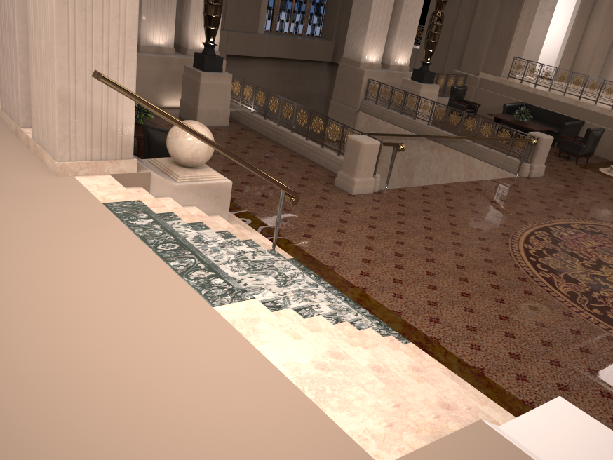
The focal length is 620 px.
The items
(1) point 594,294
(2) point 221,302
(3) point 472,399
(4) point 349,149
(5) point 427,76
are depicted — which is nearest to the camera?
(2) point 221,302

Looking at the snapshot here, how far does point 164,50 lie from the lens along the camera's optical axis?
1257 cm

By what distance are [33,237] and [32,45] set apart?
2.11m

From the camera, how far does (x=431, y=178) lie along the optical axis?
564 inches

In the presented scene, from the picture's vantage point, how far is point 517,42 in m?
18.1

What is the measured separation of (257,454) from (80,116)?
3.79 meters

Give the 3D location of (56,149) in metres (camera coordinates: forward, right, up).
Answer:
(5.45, -2.16, 0.69)

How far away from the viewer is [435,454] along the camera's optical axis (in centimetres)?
293

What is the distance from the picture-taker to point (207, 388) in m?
3.11

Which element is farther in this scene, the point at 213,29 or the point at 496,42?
the point at 496,42

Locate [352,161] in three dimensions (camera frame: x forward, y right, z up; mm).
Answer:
(9600, 700, 1028)

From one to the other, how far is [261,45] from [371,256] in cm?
1541

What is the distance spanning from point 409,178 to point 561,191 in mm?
3754

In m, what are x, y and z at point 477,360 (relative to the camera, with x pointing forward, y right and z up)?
(5.69, 1.60, -1.22)

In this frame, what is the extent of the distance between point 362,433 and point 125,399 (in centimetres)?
118

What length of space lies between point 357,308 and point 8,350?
11.3 ft

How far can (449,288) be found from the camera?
23.2 ft

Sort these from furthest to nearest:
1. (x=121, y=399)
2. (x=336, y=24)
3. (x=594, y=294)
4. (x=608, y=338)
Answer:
1. (x=336, y=24)
2. (x=594, y=294)
3. (x=608, y=338)
4. (x=121, y=399)

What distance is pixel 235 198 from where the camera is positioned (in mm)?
8614

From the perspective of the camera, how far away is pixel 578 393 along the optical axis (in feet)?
18.0

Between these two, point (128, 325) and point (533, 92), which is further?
point (533, 92)

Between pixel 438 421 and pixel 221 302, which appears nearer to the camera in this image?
pixel 438 421

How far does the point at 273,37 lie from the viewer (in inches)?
853
